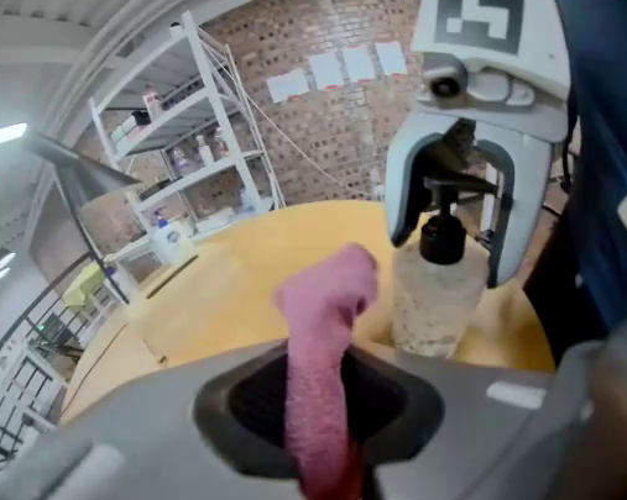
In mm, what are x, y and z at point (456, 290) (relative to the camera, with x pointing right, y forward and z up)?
(80, 89, -23)

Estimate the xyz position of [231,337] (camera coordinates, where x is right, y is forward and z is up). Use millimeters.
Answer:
(-121, 248, -132)

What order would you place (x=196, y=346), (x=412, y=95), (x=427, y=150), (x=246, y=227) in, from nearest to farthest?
(x=427, y=150) < (x=196, y=346) < (x=246, y=227) < (x=412, y=95)

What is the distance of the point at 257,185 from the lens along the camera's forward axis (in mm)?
1518

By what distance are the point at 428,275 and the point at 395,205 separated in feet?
0.20

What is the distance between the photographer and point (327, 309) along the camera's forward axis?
0.10 metres

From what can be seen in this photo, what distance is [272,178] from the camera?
1.43m

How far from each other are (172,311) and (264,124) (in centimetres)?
150.9

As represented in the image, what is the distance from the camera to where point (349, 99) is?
1.17 m

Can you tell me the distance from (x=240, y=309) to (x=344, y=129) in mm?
1497

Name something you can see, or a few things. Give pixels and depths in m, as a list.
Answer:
- pink cloth (324, 315): 0.098 m

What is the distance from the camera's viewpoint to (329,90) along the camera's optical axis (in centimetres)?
113.6

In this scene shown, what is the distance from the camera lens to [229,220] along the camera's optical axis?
1.24 m

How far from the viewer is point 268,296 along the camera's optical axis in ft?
1.00

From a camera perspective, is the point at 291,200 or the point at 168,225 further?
the point at 291,200

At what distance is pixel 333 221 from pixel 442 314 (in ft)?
1.30

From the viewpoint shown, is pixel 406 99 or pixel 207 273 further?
pixel 406 99

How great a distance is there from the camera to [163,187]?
1.03 m
